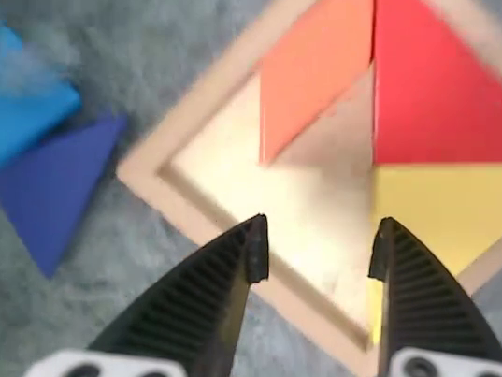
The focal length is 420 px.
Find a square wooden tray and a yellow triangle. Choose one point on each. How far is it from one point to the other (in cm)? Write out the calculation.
Square wooden tray: at (194, 170), depth ≈ 15.2 cm
Yellow triangle: at (458, 209), depth ≈ 15.2 cm
Gap in the image plane ≈ 9.6 cm
Depth gap = 15.2 - 15.2 = 0.0 cm
Total distance = √(gap in the image plane² + depth gap²) = √(9.6² + 0.0²) = 9.6 cm
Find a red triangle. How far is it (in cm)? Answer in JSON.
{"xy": [444, 110], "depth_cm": 14.6}
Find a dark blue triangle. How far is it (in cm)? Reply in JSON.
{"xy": [43, 190], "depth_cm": 14.5}
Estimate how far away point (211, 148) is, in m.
0.150
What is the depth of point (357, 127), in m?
0.149
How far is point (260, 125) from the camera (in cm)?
14.9
